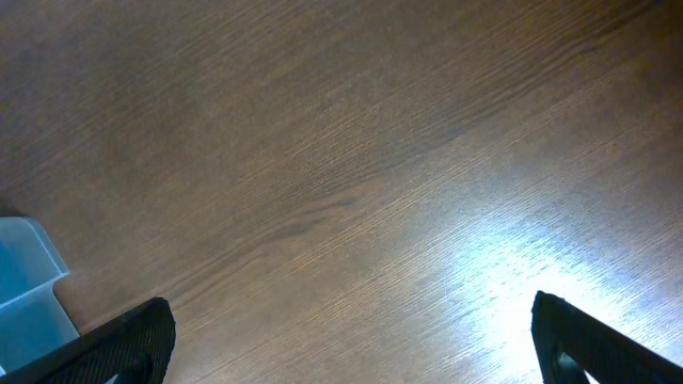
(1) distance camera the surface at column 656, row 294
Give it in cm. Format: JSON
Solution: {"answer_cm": 33.4}
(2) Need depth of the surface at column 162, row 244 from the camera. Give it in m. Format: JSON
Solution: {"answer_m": 0.325}
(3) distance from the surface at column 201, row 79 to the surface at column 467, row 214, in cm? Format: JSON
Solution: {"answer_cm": 27.9}
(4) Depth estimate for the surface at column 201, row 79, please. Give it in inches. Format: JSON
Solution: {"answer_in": 12.5}
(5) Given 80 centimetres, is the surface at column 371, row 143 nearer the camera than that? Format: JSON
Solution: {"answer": true}
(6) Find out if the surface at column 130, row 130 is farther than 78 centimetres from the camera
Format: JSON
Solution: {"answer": false}
